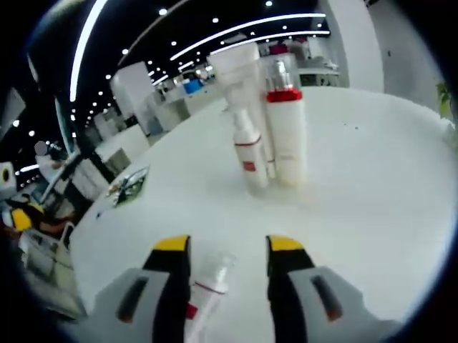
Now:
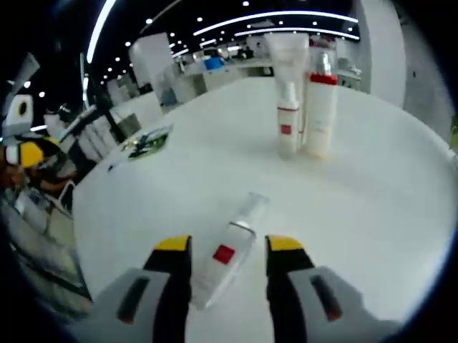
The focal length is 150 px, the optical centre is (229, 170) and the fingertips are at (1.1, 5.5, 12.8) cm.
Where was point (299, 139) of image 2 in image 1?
[271, 169]
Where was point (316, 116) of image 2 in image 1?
[282, 142]
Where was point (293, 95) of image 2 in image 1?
[250, 124]
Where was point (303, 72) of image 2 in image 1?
[258, 92]
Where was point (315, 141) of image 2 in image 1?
[284, 170]
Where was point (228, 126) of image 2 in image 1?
[199, 162]
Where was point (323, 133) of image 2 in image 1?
[292, 160]
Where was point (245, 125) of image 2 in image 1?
[217, 158]
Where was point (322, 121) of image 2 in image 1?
[289, 147]
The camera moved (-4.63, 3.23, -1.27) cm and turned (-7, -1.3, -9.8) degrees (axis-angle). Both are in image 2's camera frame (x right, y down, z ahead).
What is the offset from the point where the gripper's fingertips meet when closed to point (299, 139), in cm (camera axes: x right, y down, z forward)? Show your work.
Match in image 1: (271, 169)
Lens distortion: too large to triangulate
Depth ≈ 21.4 cm
Right of the camera ≈ 11.1 cm
Down from the camera ≈ -4.9 cm
From the fingertips = (right, down, depth) - fingertips = (11.1, -4.9, 21.4) - (1.1, 5.5, 12.8) = (10.0, -10.4, 8.6) cm
If I closed now, would that point be between the fingertips? no
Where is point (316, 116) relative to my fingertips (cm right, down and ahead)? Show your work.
Match in image 1: (282, 142)
Lens distortion: too large to triangulate
Depth ≈ 16.4 cm
Right of the camera ≈ 11.5 cm
Down from the camera ≈ -7.1 cm
From the fingertips = (right, down, depth) - fingertips = (11.5, -7.1, 16.4) - (1.1, 5.5, 12.8) = (10.4, -12.6, 3.6) cm
If I closed now, would that point be between the fingertips? no
